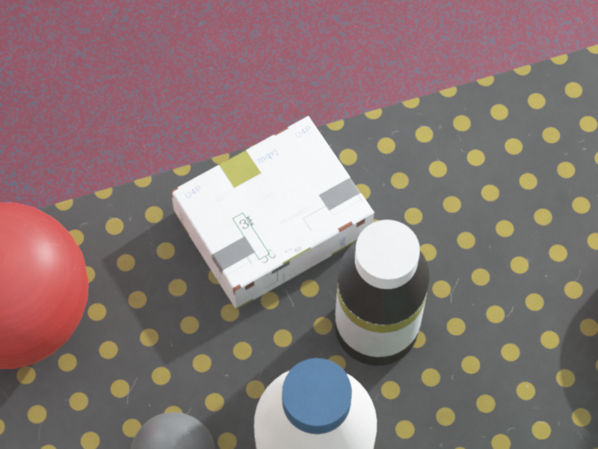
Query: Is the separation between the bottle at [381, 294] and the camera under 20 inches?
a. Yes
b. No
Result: b
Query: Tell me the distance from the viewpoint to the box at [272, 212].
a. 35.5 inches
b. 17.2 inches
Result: a
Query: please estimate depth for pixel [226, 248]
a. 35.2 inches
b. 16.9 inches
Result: a
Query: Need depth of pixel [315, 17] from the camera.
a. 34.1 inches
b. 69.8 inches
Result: b
